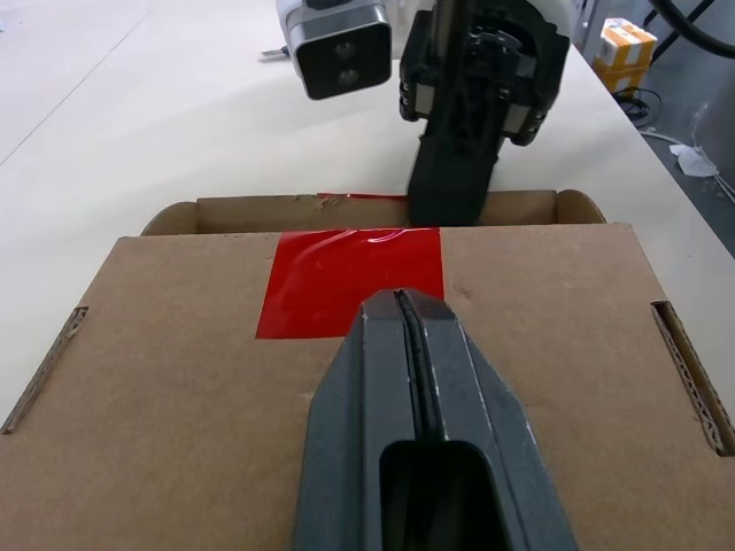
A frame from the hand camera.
Query: Say the depth of the spot at pixel (624, 276). No need to be exact. Don't use digits.
Result: four inches
Query: Please report the distance between the lens and the spot at pixel (621, 475). No need to be exact. Don't use digits.
Result: three inches
Query: Can you measure the spot at pixel (701, 404) to the spot at pixel (451, 118)? No need to be exact. Don't use digits.
Result: five inches
Query: Is the spot at pixel (701, 404) nearer the camera than the spot at pixel (208, 292) is?
Result: yes
Query: How far is the spot at pixel (451, 118) from where the picture was taken? No need to be exact. Don't use digits.
Result: six inches
Query: What distance is the spot at pixel (430, 240) from the camera at? No need to be exact. Don't use digits.
Result: five inches
Query: Please tell me the depth of the spot at pixel (142, 495) as seen from the camera. No need to be exact. Don't use digits.
Result: three inches
